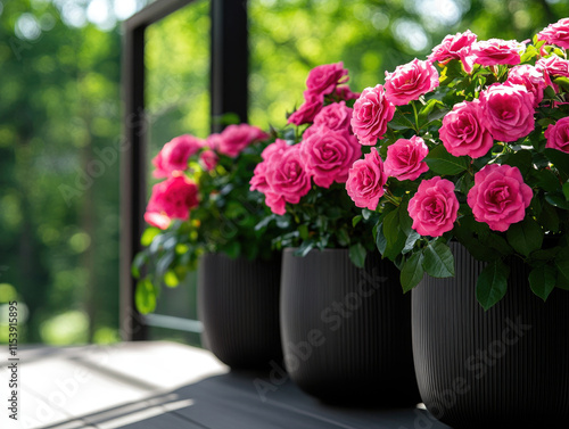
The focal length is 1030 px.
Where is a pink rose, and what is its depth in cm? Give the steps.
Pixel: (285, 179)
Edges: (278, 214), (291, 146)
Apparent span = √((291 - 278)² + (214 - 146)²) = 69 px
Physical span ≈ 12.5 cm
Depth = focal length · physical span / apparent span = 1030 · 12.5 / 69 = 186.6 cm
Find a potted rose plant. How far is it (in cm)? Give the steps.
Pixel: (332, 257)
Edges: (312, 69), (360, 397)
Apparent span = √((360 - 312)² + (397 - 69)²) = 331 px
Physical span ≈ 60.1 cm
Depth = focal length · physical span / apparent span = 1030 · 60.1 / 331 = 187.0 cm
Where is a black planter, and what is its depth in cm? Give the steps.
Pixel: (346, 329)
Edges: (293, 249), (392, 405)
Apparent span = √((392 - 293)² + (405 - 249)²) = 185 px
Physical span ≈ 33.4 cm
Depth = focal length · physical span / apparent span = 1030 · 33.4 / 185 = 186.0 cm
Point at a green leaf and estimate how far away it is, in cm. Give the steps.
Pixel: (492, 283)
Edges: (483, 307), (501, 260)
Apparent span = √((501 - 483)² + (307 - 260)²) = 50 px
Physical span ≈ 7.8 cm
Depth = focal length · physical span / apparent span = 1030 · 7.8 / 50 = 160.7 cm
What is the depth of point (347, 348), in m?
1.855
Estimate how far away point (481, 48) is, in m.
1.583
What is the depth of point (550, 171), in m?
1.546
